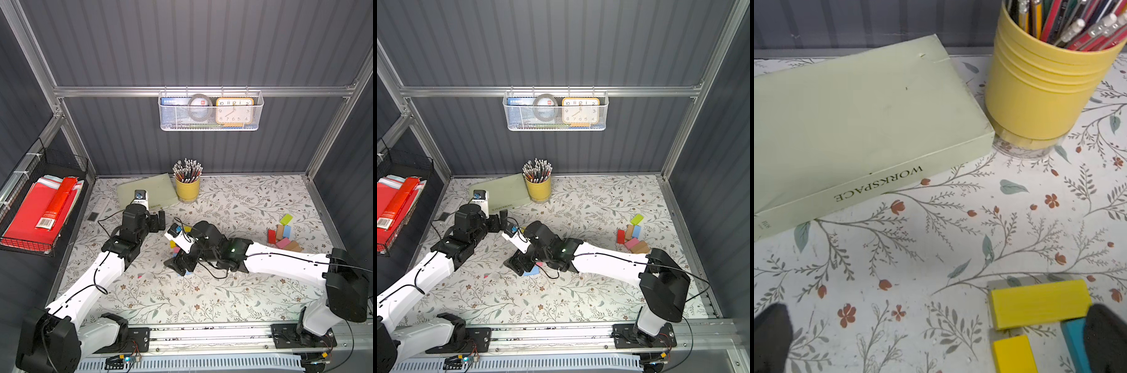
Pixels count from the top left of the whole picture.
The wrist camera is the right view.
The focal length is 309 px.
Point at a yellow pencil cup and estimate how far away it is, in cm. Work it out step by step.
Pixel: (1044, 92)
Edges: (989, 70), (1090, 98)
Span in the image = √((1090 - 989)² + (98 - 70)²) = 105 px
Physical span ≈ 10.0 cm
Distance = focal length × physical span / span in the image = 309 × 10.0 / 105 = 29.4 cm
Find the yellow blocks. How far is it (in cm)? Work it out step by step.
Pixel: (1038, 303)
Edges: (991, 311), (1090, 296)
Span in the image = √((1090 - 991)² + (311 - 296)²) = 100 px
Physical span ≈ 9.2 cm
Distance = focal length × physical span / span in the image = 309 × 9.2 / 100 = 28.4 cm
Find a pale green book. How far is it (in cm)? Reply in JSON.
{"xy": [847, 135], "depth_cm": 33.4}
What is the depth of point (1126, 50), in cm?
52.8
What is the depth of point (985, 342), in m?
0.268
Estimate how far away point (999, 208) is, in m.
0.340
